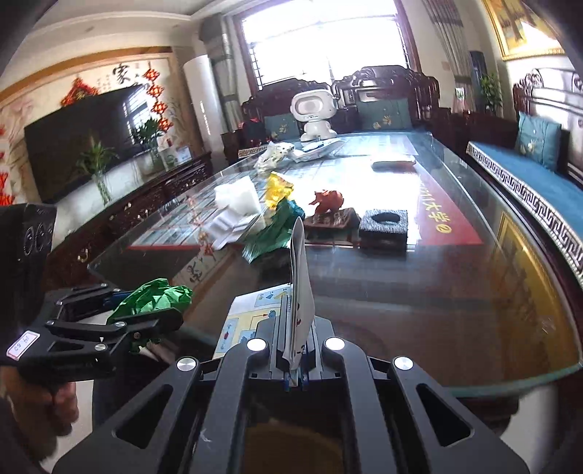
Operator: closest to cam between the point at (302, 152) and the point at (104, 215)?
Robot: the point at (302, 152)
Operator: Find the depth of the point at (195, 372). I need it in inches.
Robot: 2.5 inches
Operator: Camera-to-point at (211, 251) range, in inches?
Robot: 13.8 inches
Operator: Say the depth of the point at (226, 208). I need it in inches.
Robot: 16.6 inches
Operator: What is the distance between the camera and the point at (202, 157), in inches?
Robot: 78.5 inches
